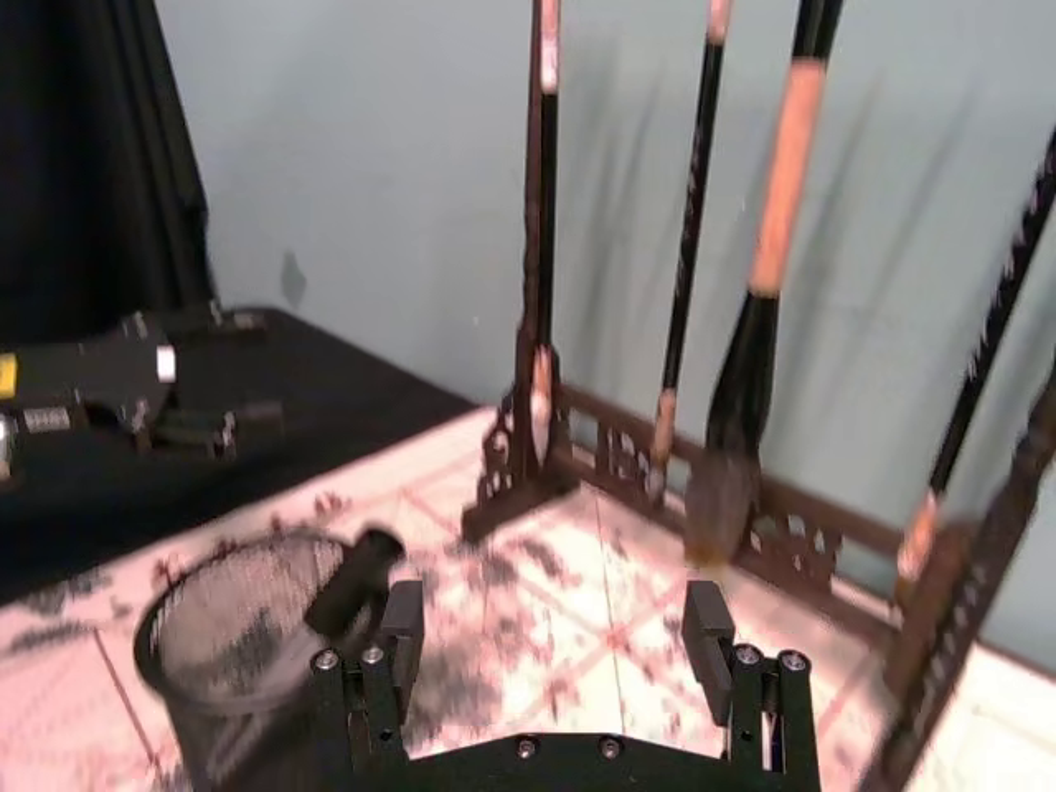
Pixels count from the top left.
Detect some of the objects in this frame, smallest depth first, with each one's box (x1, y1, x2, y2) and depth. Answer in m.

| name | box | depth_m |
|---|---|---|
| dark wooden brush stand | [462, 272, 975, 710] | 0.306 |
| black mesh pen holder | [134, 526, 404, 792] | 0.327 |

